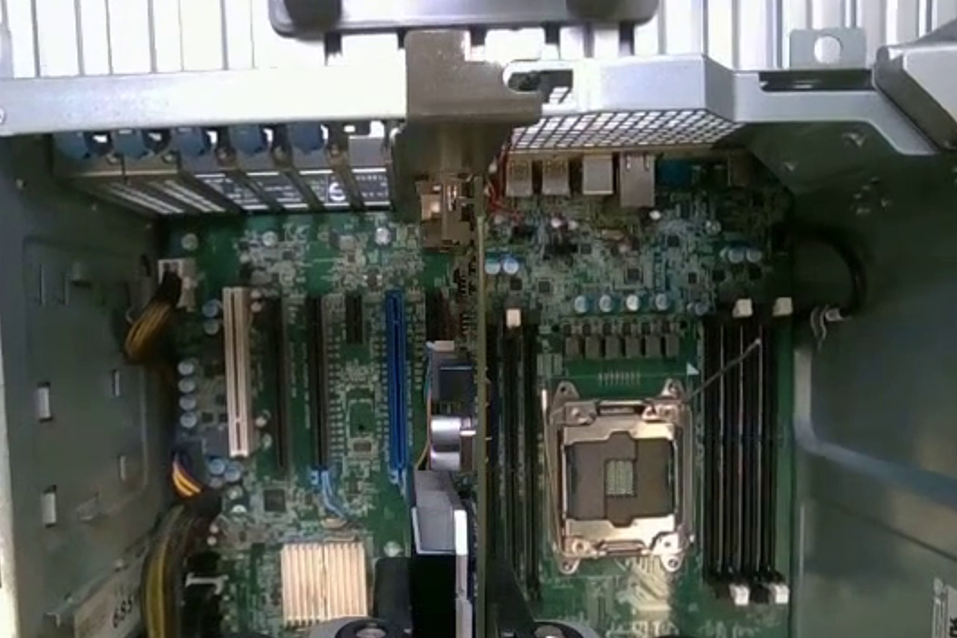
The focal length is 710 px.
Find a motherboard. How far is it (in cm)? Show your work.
Location: (638, 372)
Opposite edges: (174, 423), (787, 412)
Apparent size = √((787 - 174)² + (423 - 412)²) = 613 px
Real size ≈ 31.8 cm
Distance = focal length · real size / apparent size = 710 · 31.8 / 613 = 36.8 cm
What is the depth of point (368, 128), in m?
0.253
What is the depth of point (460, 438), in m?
0.163
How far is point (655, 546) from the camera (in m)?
0.373
